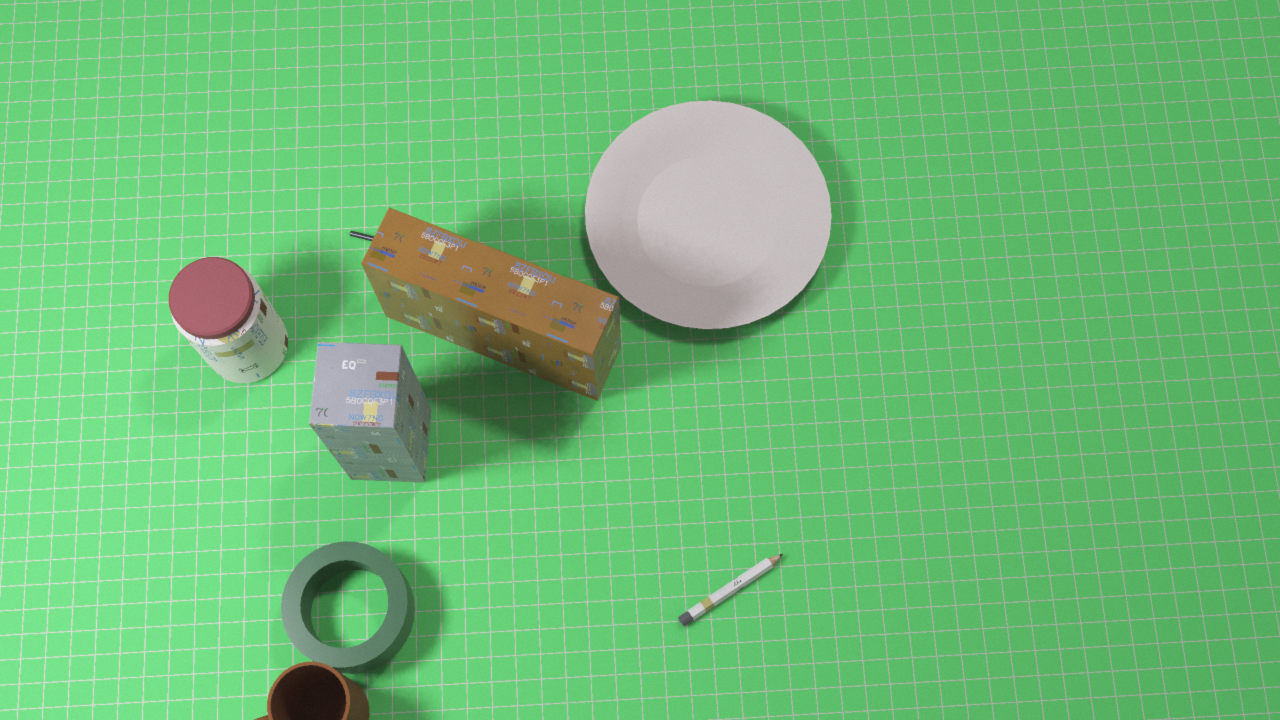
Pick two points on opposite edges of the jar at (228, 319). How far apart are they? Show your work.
Real size ≈ 7.5 cm
Edges: (195, 348), (261, 291)
Size in pixels = √((261 - 195)² + (348 - 291)²) = 87 px
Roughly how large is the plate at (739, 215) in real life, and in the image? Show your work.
Real size ≈ 23.2 cm
Edges: (585, 215), (830, 215)
Size in pixels = 830 - 585 = 245 px
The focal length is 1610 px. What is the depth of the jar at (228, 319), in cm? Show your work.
Depth = focal length × real size / size in pixels = 1610 × 7.5 / 87 = 138.8 cm
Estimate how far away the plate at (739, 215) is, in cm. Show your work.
Depth = focal length × real size / size in pixels = 1610 × 23.2 / 245 = 152.5 cm
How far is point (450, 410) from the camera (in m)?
1.490
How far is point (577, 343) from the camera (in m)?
1.360
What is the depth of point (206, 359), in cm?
144.1
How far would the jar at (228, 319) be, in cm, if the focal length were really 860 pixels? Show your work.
Depth = focal length × real size / size in pixels = 860 × 7.5 / 87 = 74.1 cm
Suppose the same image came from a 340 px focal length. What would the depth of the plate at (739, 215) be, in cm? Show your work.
Depth = focal length × real size / size in pixels = 340 × 23.2 / 245 = 32.2 cm
